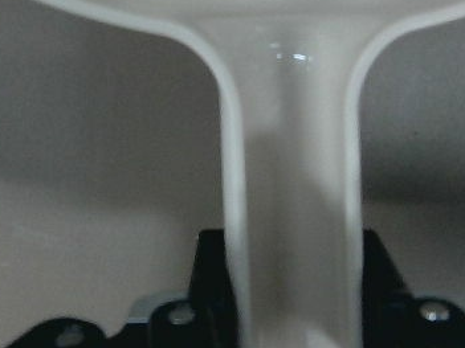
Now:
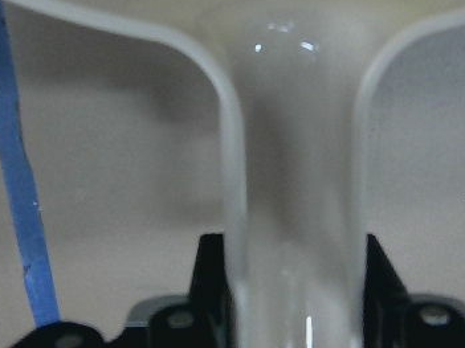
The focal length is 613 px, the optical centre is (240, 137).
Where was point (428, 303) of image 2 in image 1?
on the gripper
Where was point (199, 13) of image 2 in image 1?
moved
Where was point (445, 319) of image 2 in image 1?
on the gripper
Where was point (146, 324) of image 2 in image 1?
on the gripper
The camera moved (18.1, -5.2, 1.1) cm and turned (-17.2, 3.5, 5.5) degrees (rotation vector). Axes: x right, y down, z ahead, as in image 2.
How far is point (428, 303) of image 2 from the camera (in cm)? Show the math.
Same point in image 1: it moves with the camera, so can't triangulate
Depth by eye ≈ 11.0 cm
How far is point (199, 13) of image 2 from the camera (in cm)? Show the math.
Same point in image 1: it moved, so can't triangulate
Depth by eye ≈ 14.6 cm
